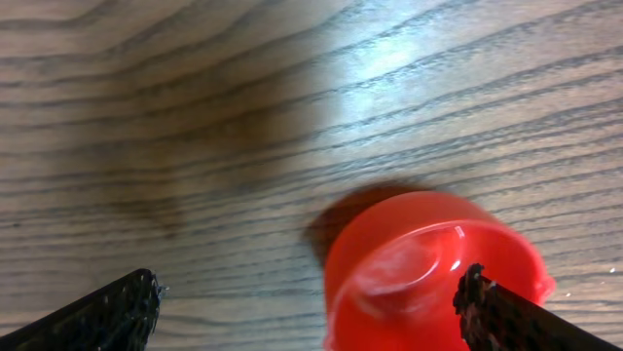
How far is the red cup at pixel (427, 268) displaced sideways from the gripper fingers?
A: right: 4.4 cm
B: left: 4.4 cm
A: right: 4.4 cm
